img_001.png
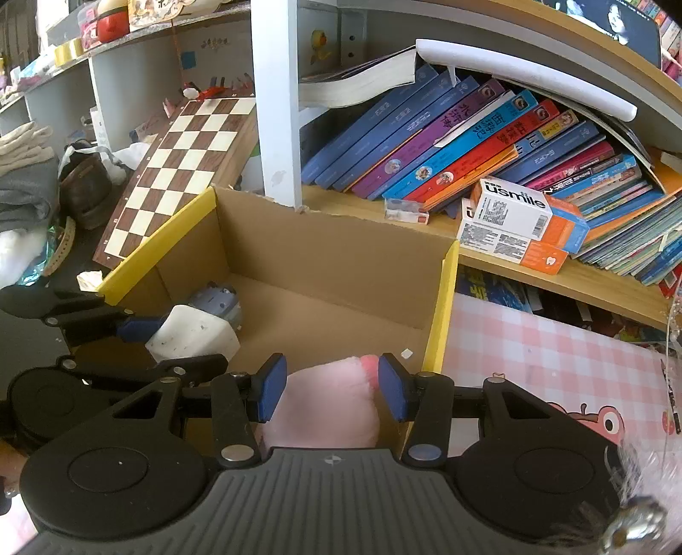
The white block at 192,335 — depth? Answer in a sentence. The picture puts the white block at 192,335 at a depth of 192 mm.
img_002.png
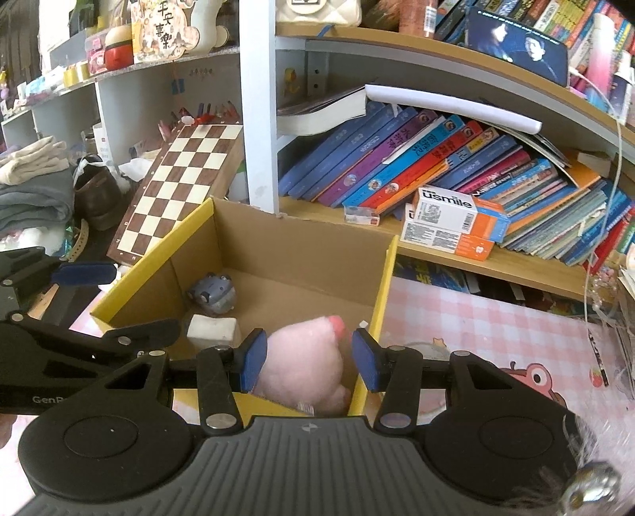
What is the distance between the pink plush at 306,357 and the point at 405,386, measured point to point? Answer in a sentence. The Euclidean distance from the pink plush at 306,357 to the point at 405,386 measures 150 mm.
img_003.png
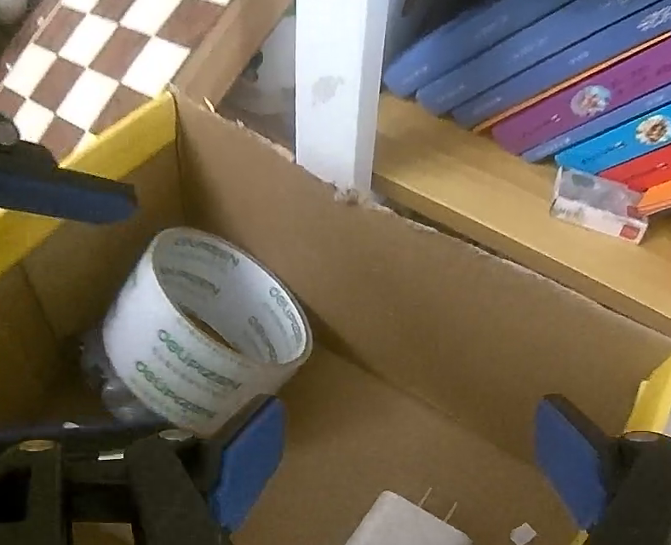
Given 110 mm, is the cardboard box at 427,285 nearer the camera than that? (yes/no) no
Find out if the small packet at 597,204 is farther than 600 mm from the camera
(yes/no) no
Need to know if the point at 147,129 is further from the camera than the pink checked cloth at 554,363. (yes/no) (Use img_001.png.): yes
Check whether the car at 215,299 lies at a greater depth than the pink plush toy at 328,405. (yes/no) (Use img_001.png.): yes
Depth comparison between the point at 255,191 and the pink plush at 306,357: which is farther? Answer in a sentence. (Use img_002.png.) Of the point at 255,191 and the pink plush at 306,357, the one sitting further away is the point at 255,191.
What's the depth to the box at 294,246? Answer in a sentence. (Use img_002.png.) Seen from the camera, the box at 294,246 lies at a depth of 362 mm.
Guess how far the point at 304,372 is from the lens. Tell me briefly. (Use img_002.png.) The depth at the point at 304,372 is 207 mm.
